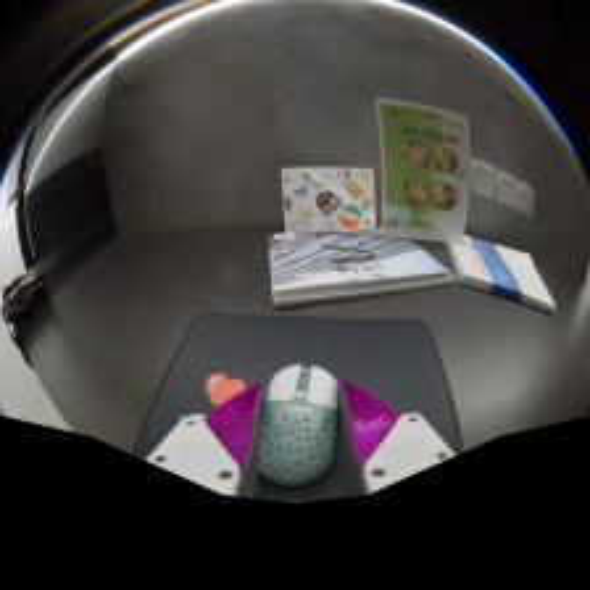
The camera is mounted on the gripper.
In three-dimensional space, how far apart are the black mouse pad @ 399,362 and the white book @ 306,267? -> About 205 millimeters
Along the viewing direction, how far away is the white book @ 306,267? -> About 361 millimeters
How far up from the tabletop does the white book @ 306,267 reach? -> About 23 millimeters
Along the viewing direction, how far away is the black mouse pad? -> About 217 millimeters
